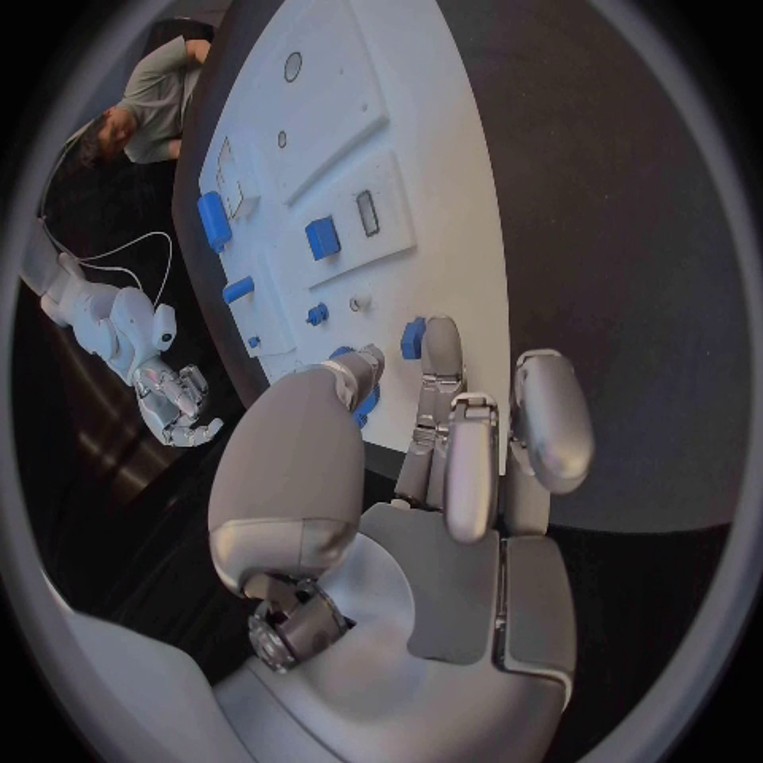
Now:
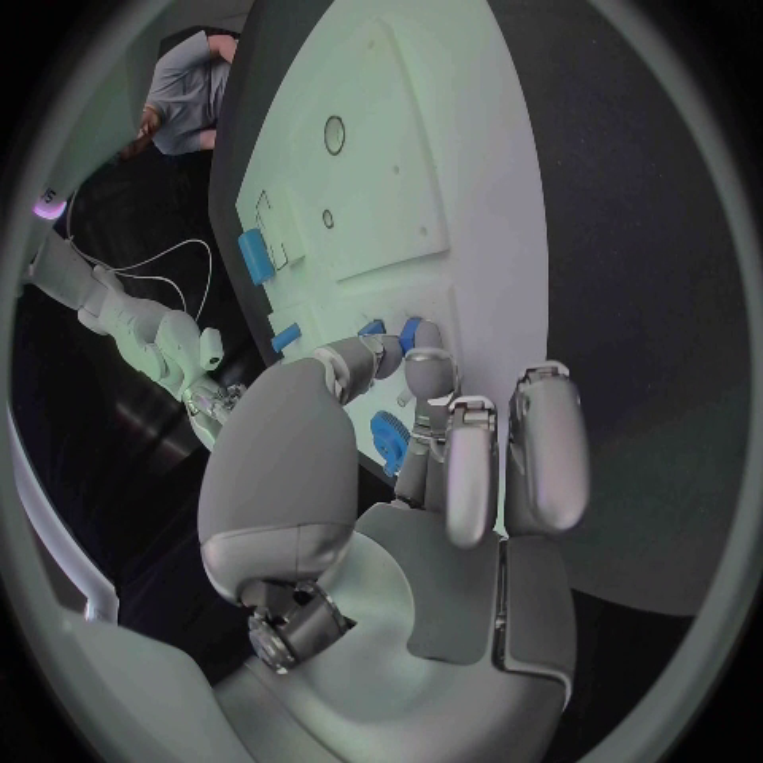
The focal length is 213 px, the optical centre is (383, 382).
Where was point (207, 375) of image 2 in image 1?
[159, 357]
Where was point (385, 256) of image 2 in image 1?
[332, 146]
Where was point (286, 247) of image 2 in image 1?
[242, 184]
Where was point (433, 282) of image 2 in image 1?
[377, 153]
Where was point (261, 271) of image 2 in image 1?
[217, 230]
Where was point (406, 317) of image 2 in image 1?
[353, 198]
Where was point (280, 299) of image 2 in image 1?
[236, 264]
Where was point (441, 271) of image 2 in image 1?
[385, 143]
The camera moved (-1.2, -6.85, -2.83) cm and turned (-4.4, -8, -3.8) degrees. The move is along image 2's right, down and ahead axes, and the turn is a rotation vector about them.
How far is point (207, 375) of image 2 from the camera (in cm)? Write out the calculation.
Match in image 1: (159, 357)
Lens distortion: too large to triangulate
Depth ≈ 31.2 cm
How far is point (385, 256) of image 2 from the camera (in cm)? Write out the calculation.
Match in image 1: (332, 146)
Lens distortion: too large to triangulate
Depth ≈ 12.6 cm
